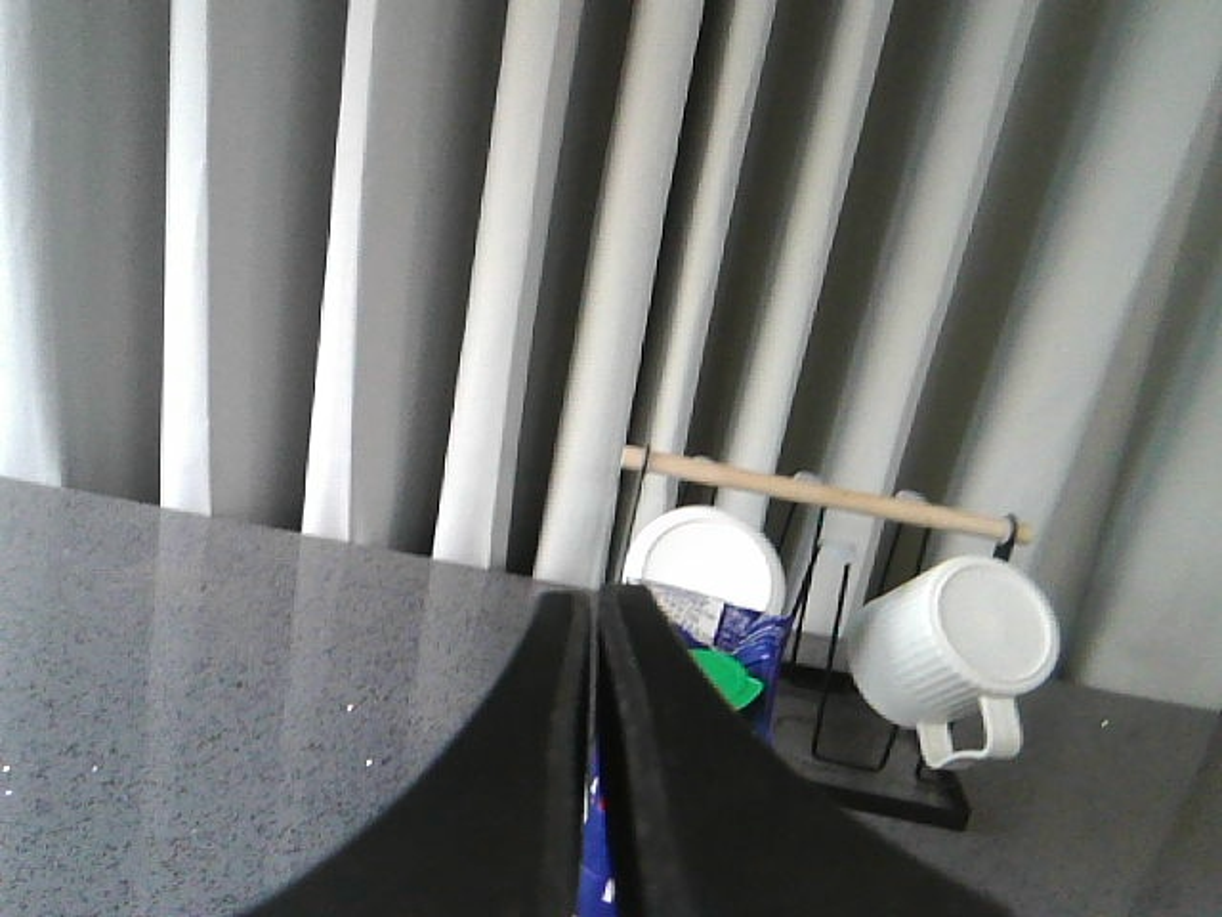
the cup - width	11.5 centimeters
camera range to the cup	48.5 centimeters
